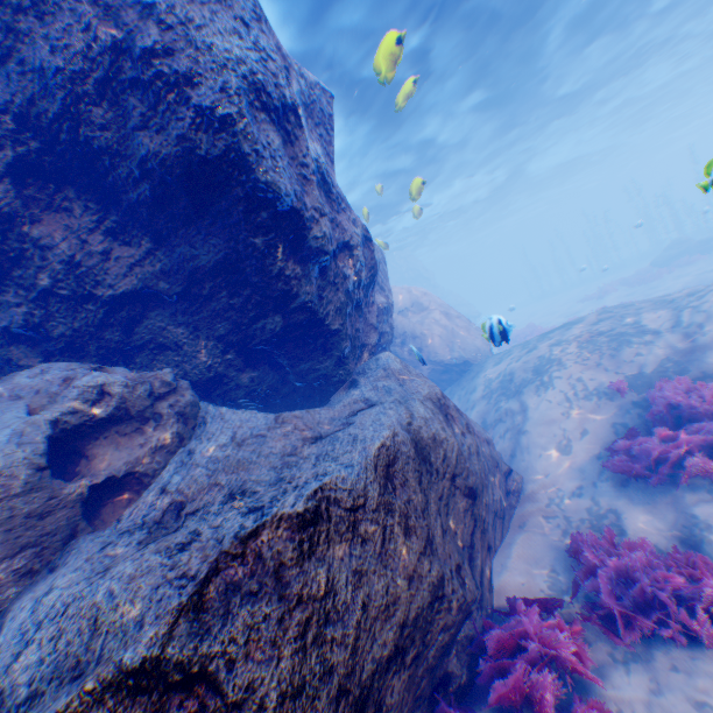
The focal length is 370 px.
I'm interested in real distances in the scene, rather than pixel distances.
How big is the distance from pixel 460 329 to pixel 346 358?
420 inches

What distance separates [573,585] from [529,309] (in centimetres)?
4332

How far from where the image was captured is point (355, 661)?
2.54 metres

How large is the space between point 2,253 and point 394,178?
22297 millimetres

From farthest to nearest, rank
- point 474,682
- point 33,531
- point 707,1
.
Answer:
point 707,1 > point 474,682 > point 33,531

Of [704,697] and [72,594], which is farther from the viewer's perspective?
[704,697]

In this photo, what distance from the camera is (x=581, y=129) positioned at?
99.8ft

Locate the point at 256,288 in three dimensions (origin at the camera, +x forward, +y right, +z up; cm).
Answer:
(529, -141, 96)

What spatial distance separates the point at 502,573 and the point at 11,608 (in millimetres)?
5816

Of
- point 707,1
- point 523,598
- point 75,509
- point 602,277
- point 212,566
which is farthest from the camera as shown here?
point 602,277

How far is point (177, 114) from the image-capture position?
153 inches

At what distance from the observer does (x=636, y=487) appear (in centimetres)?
604

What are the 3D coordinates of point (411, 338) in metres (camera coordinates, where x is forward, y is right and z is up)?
(14.69, 2.19, 0.70)

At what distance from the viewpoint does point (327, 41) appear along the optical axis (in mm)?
11180

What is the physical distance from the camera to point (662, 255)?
2775cm

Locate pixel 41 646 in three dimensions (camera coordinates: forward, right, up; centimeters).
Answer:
(215, -183, -168)

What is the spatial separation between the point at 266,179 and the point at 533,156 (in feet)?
114

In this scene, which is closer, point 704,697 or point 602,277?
point 704,697

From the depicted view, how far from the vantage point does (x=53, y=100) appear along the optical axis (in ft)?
12.6

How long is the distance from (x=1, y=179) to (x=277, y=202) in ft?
9.23

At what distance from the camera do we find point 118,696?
1844 millimetres

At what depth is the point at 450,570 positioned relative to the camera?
3.66 meters
